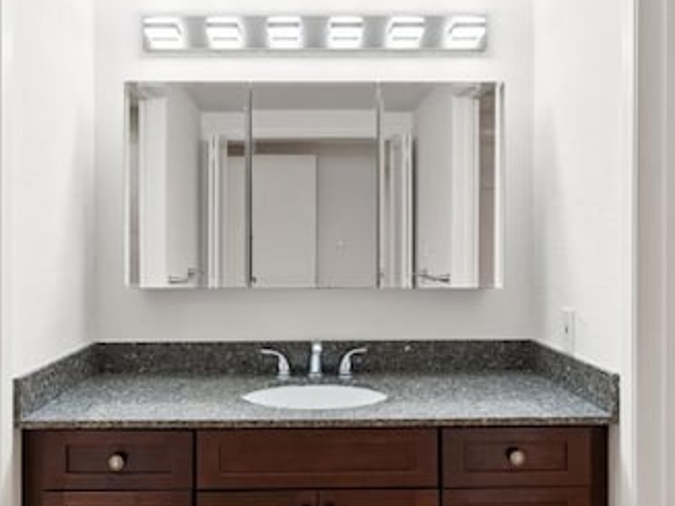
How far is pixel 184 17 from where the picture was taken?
8.89 ft

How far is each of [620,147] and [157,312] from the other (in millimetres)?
1544

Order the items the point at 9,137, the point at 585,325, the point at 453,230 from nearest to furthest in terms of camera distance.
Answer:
the point at 9,137, the point at 585,325, the point at 453,230

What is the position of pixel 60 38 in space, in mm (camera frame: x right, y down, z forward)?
(-793, -615, 2374)

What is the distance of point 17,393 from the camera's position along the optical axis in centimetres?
200

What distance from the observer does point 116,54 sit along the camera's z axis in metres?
2.74

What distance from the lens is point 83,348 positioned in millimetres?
2592

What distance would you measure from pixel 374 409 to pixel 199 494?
494mm

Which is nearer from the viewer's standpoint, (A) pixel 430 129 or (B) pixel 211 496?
(B) pixel 211 496

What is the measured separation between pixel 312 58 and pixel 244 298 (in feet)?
2.72

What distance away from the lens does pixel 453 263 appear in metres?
2.72

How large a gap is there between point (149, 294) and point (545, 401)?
51.6 inches

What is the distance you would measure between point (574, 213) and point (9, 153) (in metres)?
1.52

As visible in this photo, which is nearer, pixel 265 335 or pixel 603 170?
pixel 603 170

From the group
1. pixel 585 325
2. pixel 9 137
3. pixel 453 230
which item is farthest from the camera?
pixel 453 230

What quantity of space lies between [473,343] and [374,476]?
83cm

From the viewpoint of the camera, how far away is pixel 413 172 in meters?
2.73

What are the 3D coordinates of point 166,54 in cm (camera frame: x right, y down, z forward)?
(-57, -66, 275)

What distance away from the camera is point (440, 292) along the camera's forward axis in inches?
110

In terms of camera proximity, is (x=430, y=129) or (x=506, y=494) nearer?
(x=506, y=494)

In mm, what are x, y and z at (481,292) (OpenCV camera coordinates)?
(483, 131, 2804)

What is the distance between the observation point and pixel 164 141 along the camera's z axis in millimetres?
2699

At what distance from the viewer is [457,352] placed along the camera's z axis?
2777mm
